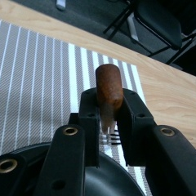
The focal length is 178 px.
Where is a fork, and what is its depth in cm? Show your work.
Location: (108, 89)
Edge pixels: (98, 105), (122, 103)
Apparent size = sqrt((122 - 98)**2 + (105 - 103)**2) = 24 px
Physical size ~ 1.2 cm
Depth = focal length * physical size / apparent size = 178 * 1.2 / 24 = 8.9 cm
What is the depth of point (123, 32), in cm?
138.3
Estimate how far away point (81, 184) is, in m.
0.050
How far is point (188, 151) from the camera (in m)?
0.061
